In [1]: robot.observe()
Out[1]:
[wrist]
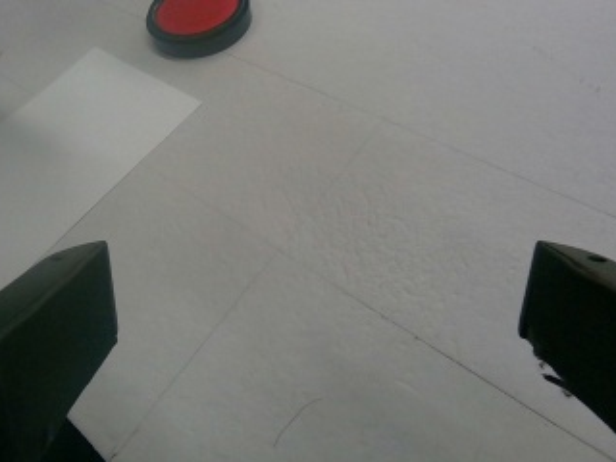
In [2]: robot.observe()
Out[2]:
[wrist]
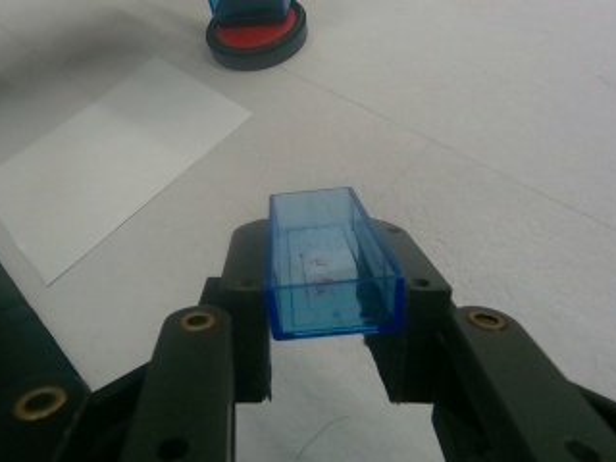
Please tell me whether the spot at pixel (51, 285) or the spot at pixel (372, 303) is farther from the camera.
The spot at pixel (51, 285).

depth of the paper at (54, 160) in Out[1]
Approx. 22.8 centimeters.

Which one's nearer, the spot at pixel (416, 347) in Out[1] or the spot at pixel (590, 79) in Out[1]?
The spot at pixel (416, 347) in Out[1].

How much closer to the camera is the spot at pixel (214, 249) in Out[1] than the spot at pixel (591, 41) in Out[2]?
5.5 centimeters.

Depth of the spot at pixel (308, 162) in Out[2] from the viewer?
Approx. 22.5 centimeters.

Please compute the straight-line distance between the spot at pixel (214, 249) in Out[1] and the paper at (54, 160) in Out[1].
Approx. 11.7 centimeters.

